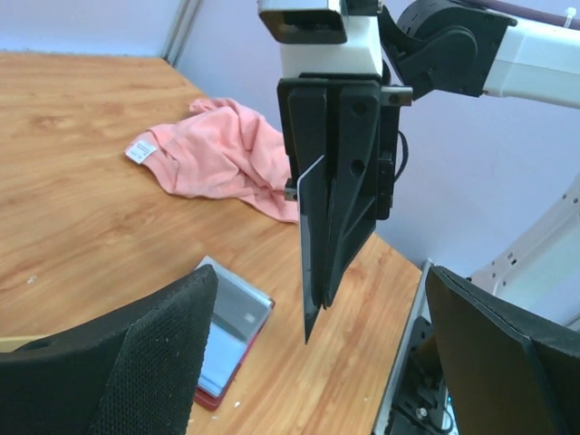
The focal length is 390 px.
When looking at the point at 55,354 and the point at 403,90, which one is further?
the point at 403,90

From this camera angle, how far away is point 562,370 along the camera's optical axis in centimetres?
6.1

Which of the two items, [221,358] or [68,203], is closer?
[221,358]

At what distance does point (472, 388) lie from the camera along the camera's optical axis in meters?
0.100

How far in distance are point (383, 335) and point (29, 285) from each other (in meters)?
0.429

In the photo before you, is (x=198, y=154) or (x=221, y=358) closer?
(x=221, y=358)

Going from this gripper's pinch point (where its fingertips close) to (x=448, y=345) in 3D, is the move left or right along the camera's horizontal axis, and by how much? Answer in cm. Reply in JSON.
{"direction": "right", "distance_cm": 3.7}

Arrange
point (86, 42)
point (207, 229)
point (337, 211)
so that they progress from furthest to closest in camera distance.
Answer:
point (86, 42), point (207, 229), point (337, 211)

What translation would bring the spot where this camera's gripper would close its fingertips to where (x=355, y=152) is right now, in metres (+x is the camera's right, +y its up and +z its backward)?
(0.024, 0.056, -0.067)

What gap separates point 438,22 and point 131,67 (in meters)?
0.655

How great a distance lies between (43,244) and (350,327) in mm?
371

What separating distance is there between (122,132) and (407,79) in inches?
18.30

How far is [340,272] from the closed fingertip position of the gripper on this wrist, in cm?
8.9

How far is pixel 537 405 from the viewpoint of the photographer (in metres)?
0.069

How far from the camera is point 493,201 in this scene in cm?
71.3

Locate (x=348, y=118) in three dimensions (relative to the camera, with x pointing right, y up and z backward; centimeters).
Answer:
(3.2, 5.4, -21.2)

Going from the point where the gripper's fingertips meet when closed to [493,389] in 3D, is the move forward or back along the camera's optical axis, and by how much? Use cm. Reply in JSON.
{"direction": "back", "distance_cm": 6.1}

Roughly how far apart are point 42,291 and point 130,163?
23.8 centimetres

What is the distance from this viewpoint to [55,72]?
0.628 metres

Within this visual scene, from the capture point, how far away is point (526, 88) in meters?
0.286

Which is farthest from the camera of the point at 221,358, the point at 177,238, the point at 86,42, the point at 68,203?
the point at 86,42

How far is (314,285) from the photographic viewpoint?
0.727 ft

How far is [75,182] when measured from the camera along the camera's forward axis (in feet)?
1.579

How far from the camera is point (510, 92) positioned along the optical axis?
28.9cm

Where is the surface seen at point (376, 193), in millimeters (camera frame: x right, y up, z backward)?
(58, 16, -258)

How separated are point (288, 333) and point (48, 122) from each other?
0.412m

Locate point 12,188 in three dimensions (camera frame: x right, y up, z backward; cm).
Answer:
(-28.8, 3.0, -43.2)
